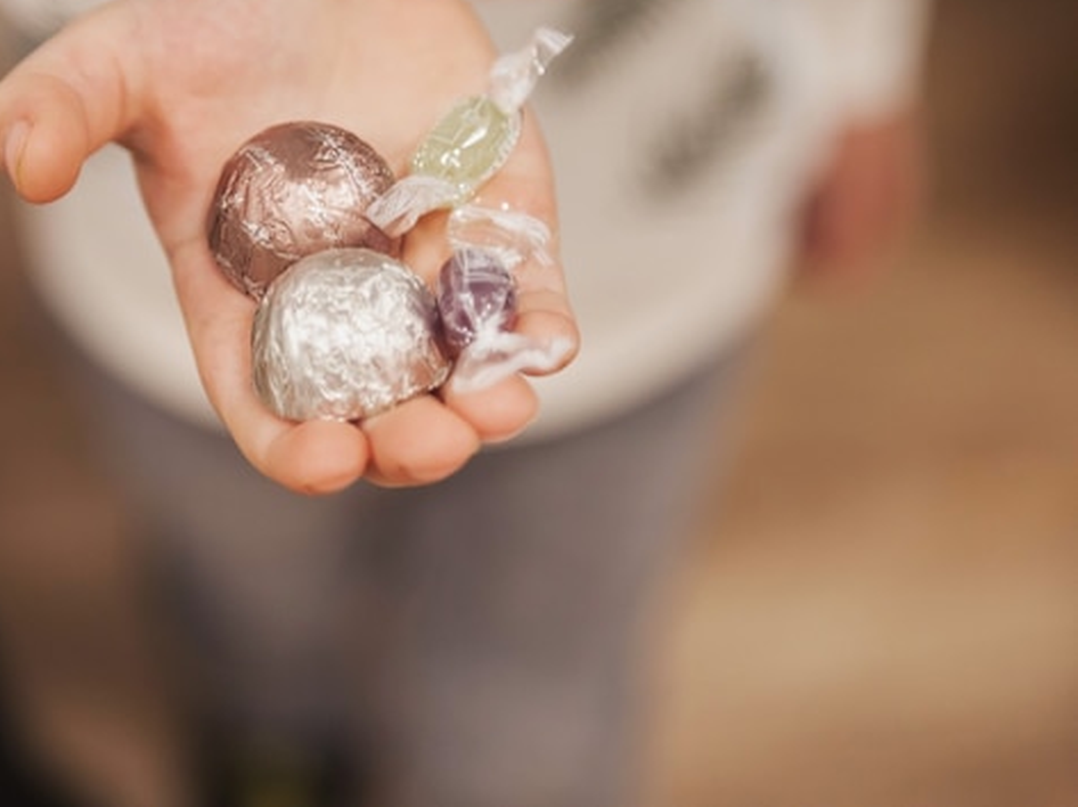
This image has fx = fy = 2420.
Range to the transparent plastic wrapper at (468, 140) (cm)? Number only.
43.0
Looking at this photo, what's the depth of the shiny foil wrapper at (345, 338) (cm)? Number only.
43.4
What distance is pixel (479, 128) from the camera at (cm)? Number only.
42.8
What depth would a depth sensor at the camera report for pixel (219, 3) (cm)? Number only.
42.0
